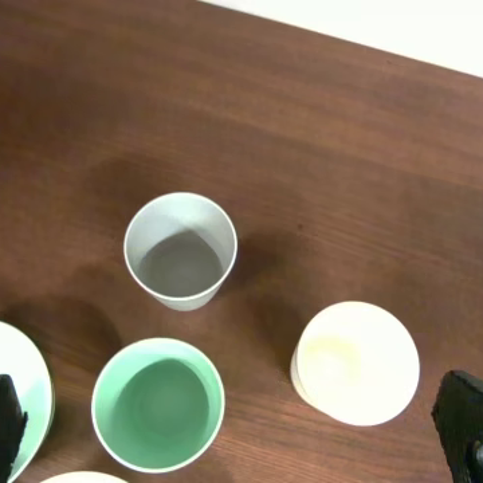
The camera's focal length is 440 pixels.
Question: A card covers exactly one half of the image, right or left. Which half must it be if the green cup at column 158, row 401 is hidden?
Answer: left

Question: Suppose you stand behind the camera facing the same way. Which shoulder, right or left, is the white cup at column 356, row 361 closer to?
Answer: right

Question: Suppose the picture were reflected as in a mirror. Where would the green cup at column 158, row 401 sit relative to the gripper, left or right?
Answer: right

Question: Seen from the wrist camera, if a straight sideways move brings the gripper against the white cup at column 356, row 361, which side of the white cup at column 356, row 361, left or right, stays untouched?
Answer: right

